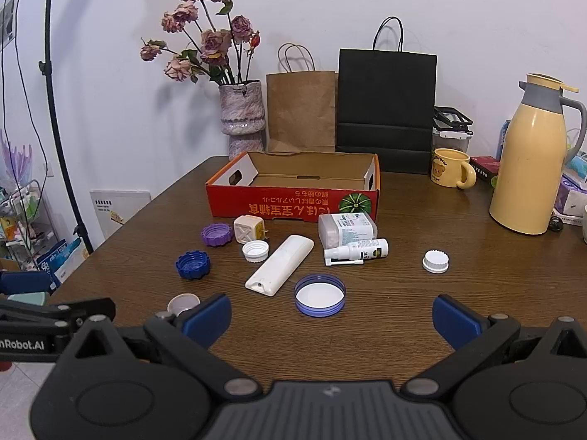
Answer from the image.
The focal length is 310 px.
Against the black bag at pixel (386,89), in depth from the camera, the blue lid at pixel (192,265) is closer.
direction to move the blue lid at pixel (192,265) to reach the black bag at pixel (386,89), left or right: right
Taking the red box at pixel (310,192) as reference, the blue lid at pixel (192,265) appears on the left side in the photo.
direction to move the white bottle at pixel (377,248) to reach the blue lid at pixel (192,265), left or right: left
